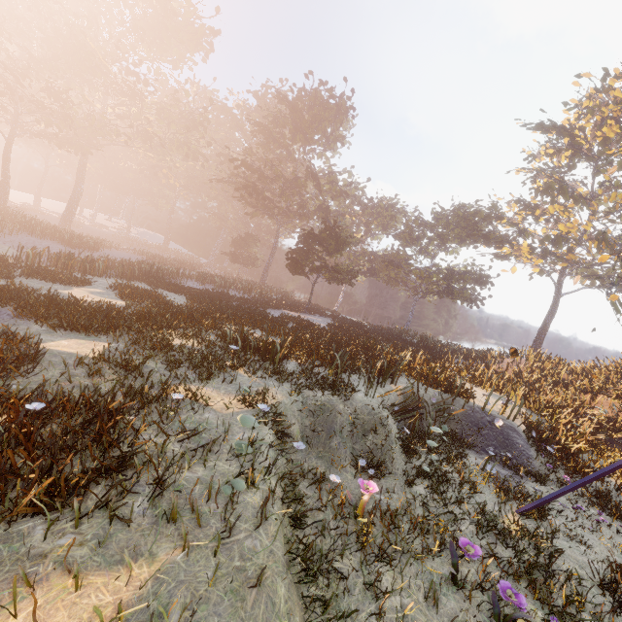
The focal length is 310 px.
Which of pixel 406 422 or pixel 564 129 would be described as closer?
pixel 406 422

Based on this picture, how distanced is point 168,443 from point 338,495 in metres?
3.73

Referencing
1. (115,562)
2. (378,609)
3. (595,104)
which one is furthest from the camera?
(595,104)

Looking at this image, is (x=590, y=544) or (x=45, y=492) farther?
(x=590, y=544)

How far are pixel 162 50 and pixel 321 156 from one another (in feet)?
84.5

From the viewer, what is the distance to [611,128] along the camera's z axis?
30.9 m

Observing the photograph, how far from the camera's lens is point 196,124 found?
43.2 meters

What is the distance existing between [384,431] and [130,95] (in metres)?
46.6

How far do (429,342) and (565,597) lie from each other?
22791mm

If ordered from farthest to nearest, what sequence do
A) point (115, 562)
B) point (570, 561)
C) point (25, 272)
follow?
point (25, 272) → point (570, 561) → point (115, 562)

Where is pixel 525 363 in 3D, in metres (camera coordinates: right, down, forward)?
(15.59, 3.85, 22.62)

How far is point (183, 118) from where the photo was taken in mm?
43031

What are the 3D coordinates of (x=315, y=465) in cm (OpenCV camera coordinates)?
(9, 331, 668)

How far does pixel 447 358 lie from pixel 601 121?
30922mm

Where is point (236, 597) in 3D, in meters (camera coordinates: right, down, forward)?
(-0.68, 2.63, 2.85)

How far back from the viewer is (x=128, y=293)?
1380 centimetres

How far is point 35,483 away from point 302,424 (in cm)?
546

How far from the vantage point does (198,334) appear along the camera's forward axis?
11.0 meters

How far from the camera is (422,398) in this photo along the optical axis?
1090 centimetres

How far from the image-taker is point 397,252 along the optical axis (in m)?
45.4

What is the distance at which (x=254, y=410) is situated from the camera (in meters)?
6.67

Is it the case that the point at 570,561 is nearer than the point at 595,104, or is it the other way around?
the point at 570,561

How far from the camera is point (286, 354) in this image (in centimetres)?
1189
